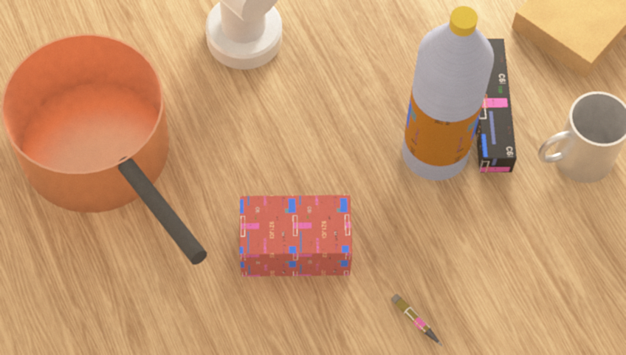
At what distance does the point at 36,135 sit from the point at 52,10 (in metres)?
0.200

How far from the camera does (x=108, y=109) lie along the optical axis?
5.573 ft

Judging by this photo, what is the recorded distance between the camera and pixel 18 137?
1.650m

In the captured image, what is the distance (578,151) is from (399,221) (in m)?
0.242

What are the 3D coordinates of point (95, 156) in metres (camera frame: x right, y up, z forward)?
(-0.283, 0.027, 1.666)

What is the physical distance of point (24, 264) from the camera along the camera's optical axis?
160.0 centimetres

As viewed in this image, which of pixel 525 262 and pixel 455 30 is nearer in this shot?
pixel 455 30

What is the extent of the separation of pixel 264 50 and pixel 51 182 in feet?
1.120

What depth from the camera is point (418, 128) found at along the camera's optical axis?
1.569 m

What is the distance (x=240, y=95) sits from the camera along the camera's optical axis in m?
1.716

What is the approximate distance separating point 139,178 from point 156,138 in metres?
0.074

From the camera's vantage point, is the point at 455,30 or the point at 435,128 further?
the point at 435,128

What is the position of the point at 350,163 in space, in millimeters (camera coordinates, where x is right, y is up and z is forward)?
(49, 18, 1672)

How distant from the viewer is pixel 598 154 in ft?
5.235

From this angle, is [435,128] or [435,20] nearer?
[435,128]

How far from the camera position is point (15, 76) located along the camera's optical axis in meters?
1.598

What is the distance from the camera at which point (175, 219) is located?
4.868 feet
